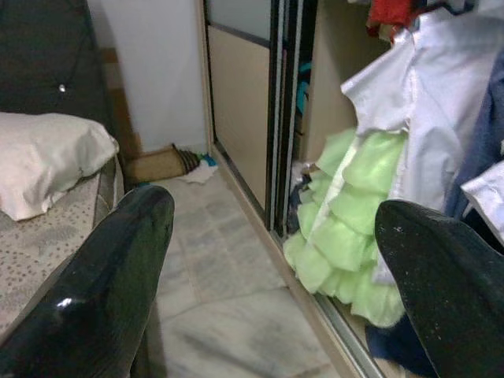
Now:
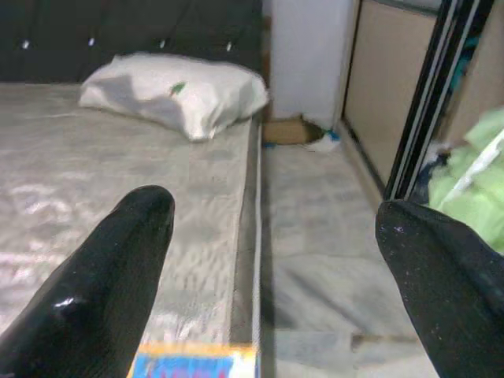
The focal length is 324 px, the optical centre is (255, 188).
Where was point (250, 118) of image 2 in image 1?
[97, 173]
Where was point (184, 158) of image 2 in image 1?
[4, 251]
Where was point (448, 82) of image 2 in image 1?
[294, 107]
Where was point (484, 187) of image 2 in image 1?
[340, 215]
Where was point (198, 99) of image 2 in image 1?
[14, 168]
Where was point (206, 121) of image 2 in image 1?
[32, 193]
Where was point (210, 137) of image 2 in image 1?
[43, 210]
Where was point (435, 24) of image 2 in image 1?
[270, 54]
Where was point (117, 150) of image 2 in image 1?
out of view
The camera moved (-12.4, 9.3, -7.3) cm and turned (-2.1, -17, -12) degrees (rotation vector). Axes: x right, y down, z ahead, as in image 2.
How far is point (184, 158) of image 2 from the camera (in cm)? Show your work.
In image 1: (4, 251)
Lens distortion: small
With the camera's turn undone = (4, 251) rotated by (2.1, 17, 12) degrees = (127, 194)
Shift in x = 127 - 184 = -57 px
Pixels from centre = 127 - 255 = -128 px
Depth = (focal length * move right - pixels from centre * move ahead) / shift = (324 * (-12.4) - (-128) * (-7.3)) / (-57) = (-4017.6 - 934.4) / (-57) = -4952 / (-57) = 86.9 cm
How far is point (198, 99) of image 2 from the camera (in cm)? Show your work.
In image 1: (14, 168)
Lens distortion: small
With the camera's turn undone = (14, 168) rotated by (2.1, 17, 12) degrees = (147, 126)
Shift in x = 147 - 198 = -51 px
Pixels from centre = 147 - 255 = -108 px
Depth = (focal length * move right - pixels from centre * move ahead) / shift = (324 * (-12.4) - (-108) * (-7.3)) / (-51) = (-4017.6 - 788.4) / (-51) = -4806 / (-51) = 94.2 cm
